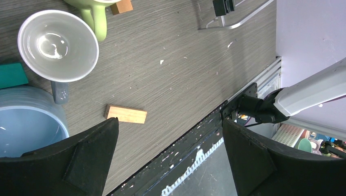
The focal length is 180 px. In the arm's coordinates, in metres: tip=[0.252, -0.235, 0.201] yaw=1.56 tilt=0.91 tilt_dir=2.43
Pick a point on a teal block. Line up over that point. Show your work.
Teal block: at (12, 75)
Going straight down, the gripper lands at: (99, 90)
Error right in the image ≈ -0.102 m
Error up in the image ≈ 0.033 m
Image right, in the arm's axes = (cos(yaw), sin(yaw)) = (cos(1.56), sin(1.56)) = (0.011, 1.000)
Image up, in the arm's axes = (-sin(yaw), cos(yaw)) = (-1.000, 0.011)
Move = error right * image right + error up * image up = -0.102 * (0.011, 1.000) + 0.033 * (-1.000, 0.011) = (-0.034, -0.102) m
Goal = tip + move = (0.252, -0.235) + (-0.034, -0.102) = (0.218, -0.337) m
Length of the move = sqrt((-0.034)^2 + (-0.102)^2) = 0.108 m
Lined up before moving (within 0.02 m)? 0.108 >= 0.02, so no
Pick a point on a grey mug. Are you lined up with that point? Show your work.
Grey mug: at (59, 45)
Going straight down, the gripper lands at: (99, 90)
Error right in the image ≈ -0.050 m
Error up in the image ≈ 0.069 m
Image right, in the arm's axes = (cos(yaw), sin(yaw)) = (cos(1.56), sin(1.56)) = (0.011, 1.000)
Image up, in the arm's axes = (-sin(yaw), cos(yaw)) = (-1.000, 0.011)
Move = error right * image right + error up * image up = -0.050 * (0.011, 1.000) + 0.069 * (-1.000, 0.011) = (-0.070, -0.049) m
Goal = tip + move = (0.252, -0.235) + (-0.070, -0.049) = (0.182, -0.284) m
Length of the move = sqrt((-0.070)^2 + (-0.049)^2) = 0.085 m
Lined up (within 0.02 m)? 0.085 >= 0.02, so no
